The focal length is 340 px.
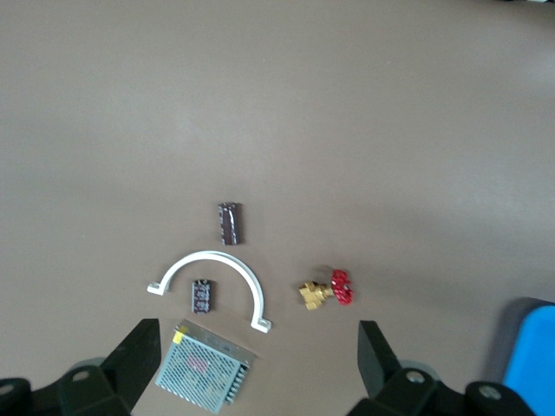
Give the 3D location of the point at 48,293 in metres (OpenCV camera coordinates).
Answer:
(-0.395, 0.139, 0.566)

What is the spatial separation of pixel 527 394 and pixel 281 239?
436 mm

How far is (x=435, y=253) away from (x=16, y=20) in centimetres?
72.9

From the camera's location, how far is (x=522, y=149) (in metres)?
0.464

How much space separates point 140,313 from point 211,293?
12.9 cm

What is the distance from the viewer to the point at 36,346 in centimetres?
58.0

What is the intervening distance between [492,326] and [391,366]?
486 mm

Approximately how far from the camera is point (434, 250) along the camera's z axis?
1.615 feet

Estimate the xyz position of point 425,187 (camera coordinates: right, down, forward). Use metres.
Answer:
(0.209, -0.035, 0.483)

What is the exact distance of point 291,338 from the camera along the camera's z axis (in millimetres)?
532

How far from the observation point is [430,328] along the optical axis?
1.662ft

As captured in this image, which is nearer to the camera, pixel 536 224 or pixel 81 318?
pixel 536 224

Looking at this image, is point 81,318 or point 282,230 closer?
point 282,230

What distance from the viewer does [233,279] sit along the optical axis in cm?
53.0

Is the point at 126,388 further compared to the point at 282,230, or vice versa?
the point at 282,230

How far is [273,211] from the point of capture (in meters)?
0.511

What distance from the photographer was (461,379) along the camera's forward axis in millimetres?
511

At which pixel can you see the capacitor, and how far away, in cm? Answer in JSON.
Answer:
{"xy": [230, 222], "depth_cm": 49.5}
